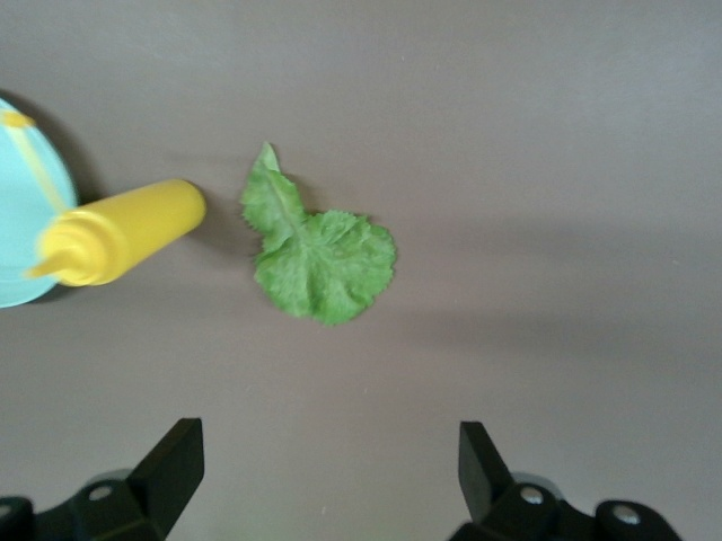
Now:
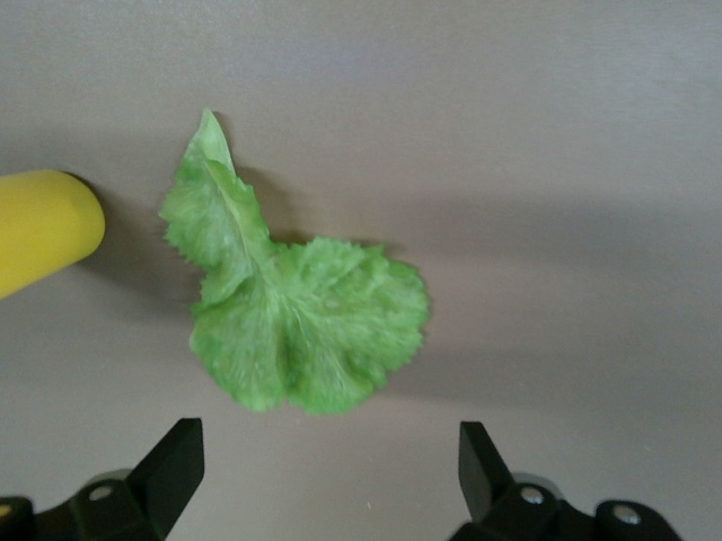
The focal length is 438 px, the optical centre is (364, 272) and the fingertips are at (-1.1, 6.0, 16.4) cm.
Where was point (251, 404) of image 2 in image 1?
[292, 312]
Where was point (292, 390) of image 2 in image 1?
[315, 309]
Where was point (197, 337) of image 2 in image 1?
[260, 273]
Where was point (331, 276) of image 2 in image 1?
[337, 233]
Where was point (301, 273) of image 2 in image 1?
[321, 230]
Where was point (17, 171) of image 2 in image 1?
[154, 181]
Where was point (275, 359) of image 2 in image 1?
[305, 286]
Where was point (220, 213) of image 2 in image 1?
[273, 200]
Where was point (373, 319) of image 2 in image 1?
[363, 260]
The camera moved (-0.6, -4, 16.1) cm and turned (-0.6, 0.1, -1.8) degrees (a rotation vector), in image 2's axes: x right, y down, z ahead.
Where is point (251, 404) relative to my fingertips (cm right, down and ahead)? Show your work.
Same point in image 1: (292, 312)
Lens distortion: small
Without the rotation = (292, 312) rotated by (0.6, -0.1, 1.8) degrees = (290, 305)
Disparity in y = 305 − 404 = -99 px
Pixels from centre = 305 − 272 = 33 px
Depth = (focal length × move down − pixels from centre × move ahead) / disparity = (438 × (-4) − 33 × 16.1) / (-99) = (-1752 − 531.3) / (-99) = -2283.3 / (-99) = 23.1 cm
Right of the camera = (x − centre x) × depth / focal length = (251 − 364) × 23.1 / 438 = -6.0 cm
Down from the camera = (y − centre y) × depth / focal length = (404 − 272) × 23.1 / 438 = 7.0 cm
From the fingertips = (right, down, depth) − fingertips = (-6.0, 7.0, 23.1) − (-1.1, 6.0, 16.4) = (-4.9, 1.0, 6.7) cm
If I closed now, would that point be between the fingertips? no
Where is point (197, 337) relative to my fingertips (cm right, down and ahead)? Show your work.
Same point in image 1: (260, 273)
Lens distortion: small
Without the rotation = (260, 273) rotated by (0.6, -0.1, 1.8) degrees = (259, 265)
Disparity in y = 265 − 337 = -72 px
Pixels from centre = 265 − 272 = -7 px
Depth = (focal length × move down − pixels from centre × move ahead) / disparity = (438 × (-4) − (-7) × 16.1) / (-72) = (-1752 − (-112.7)) / (-72) = -1639.3 / (-72) = 22.8 cm
Right of the camera = (x − centre x) × depth / focal length = (197 − 364) × 22.8 / 438 = -8.7 cm
Down from the camera = (y − centre y) × depth / focal length = (337 − 272) × 22.8 / 438 = 3.4 cm
From the fingertips = (right, down, depth) − fingertips = (-8.7, 3.4, 22.8) − (-1.1, 6.0, 16.4) = (-7.6, -2.6, 6.4) cm
If I closed now, would that point be between the fingertips? no
